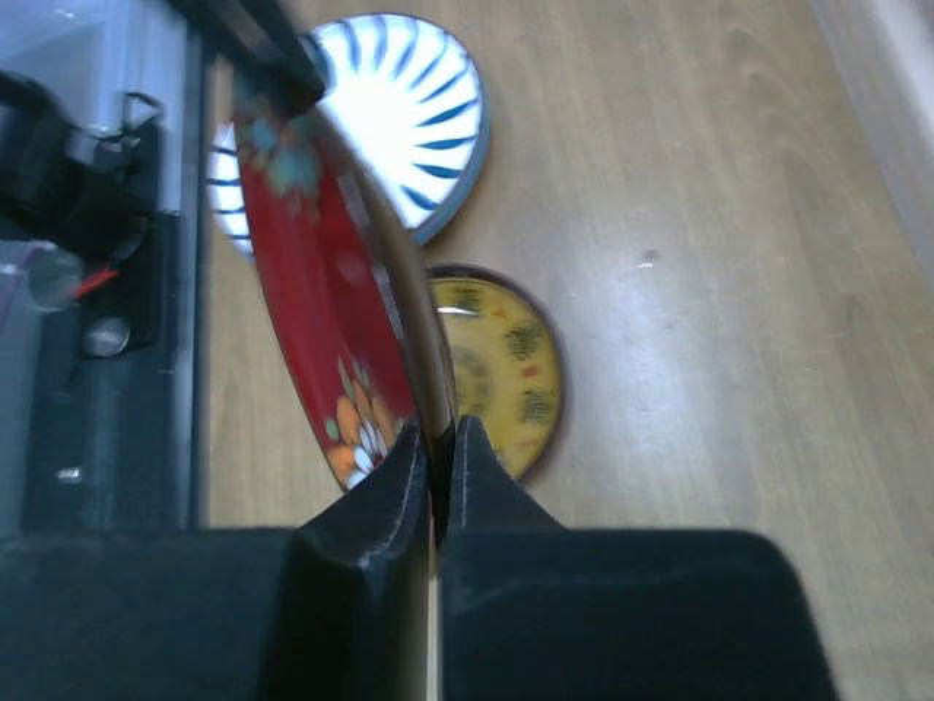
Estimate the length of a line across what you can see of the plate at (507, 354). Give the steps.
Physical size ≈ 12.1 cm
Opposite edges: (487, 270), (529, 467)
Size in pixels = √((529 − 487)² + (467 − 270)²) = 201 px
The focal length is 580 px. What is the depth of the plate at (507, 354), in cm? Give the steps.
Distance = focal length × physical size / size in pixels = 580 × 12.1 / 201 = 34.9 cm
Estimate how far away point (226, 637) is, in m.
0.031
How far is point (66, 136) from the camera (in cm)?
36.8
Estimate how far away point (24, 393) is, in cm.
43.6
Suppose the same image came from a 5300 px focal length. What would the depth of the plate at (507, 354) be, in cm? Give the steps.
Distance = focal length × physical size / size in pixels = 5300 × 12.1 / 201 = 319.1 cm
